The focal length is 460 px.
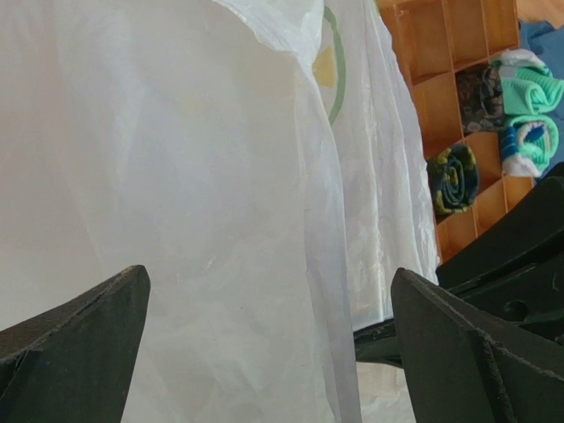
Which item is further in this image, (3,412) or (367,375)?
(367,375)

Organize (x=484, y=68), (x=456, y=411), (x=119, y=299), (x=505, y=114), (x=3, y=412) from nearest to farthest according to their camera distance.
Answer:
(x=3, y=412)
(x=456, y=411)
(x=119, y=299)
(x=484, y=68)
(x=505, y=114)

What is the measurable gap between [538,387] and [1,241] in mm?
323

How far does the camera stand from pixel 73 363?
93mm

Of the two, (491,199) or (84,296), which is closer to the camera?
(84,296)

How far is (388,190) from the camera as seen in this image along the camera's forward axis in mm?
198

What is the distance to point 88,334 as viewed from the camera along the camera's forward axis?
100mm

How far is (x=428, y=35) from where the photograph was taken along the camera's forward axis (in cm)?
55.6

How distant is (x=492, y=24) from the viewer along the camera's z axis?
2.123 feet

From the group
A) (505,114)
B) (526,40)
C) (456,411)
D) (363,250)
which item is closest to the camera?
(456,411)

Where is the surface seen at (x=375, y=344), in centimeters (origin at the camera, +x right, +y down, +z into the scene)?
(4.1, 5.8, 20.2)

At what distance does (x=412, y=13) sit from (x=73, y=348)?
563 mm

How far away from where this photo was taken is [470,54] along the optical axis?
600 mm

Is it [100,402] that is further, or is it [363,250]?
[363,250]

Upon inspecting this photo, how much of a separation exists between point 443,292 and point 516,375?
50 mm

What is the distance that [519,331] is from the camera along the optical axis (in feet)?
0.32

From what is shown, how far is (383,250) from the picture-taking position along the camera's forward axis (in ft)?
0.65

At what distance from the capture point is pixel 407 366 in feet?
0.44

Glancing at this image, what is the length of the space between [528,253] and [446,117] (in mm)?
422

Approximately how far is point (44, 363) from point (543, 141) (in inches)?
27.16

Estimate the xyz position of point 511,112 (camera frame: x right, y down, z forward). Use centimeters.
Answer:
(30.2, -13.1, 61.3)

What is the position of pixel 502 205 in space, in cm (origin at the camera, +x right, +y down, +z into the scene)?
(31.9, -0.8, 67.0)

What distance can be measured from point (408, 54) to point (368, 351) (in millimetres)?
459
